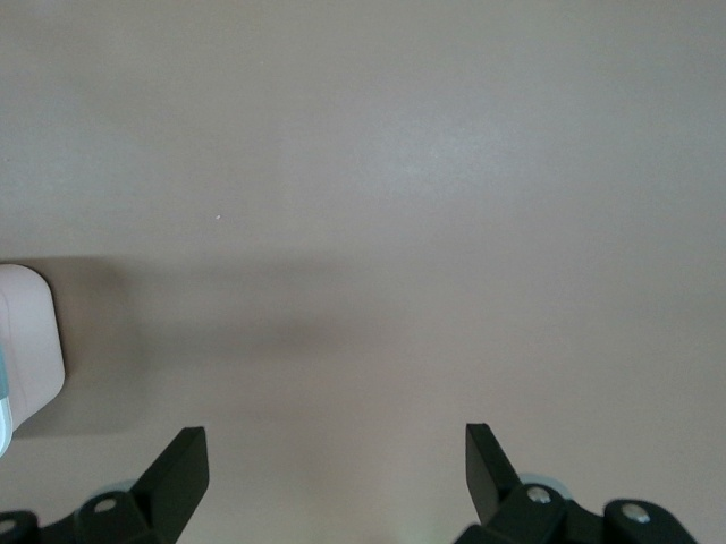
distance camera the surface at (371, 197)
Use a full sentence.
The depth of the surface at (371, 197) is 0.558 m.
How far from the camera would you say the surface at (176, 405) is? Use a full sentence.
From where the picture was taken, the surface at (176, 405) is about 0.608 m away.
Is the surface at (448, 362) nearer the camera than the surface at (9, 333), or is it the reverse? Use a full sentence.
Between the surface at (448, 362) and the surface at (9, 333), the one more in the foreground is the surface at (9, 333).
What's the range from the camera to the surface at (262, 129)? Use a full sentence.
The estimated depth of the surface at (262, 129) from the camera is 0.543 m.
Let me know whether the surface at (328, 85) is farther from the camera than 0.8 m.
No
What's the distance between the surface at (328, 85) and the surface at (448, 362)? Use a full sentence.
As the crow flies, the surface at (328, 85) to the surface at (448, 362) is 0.389 m.
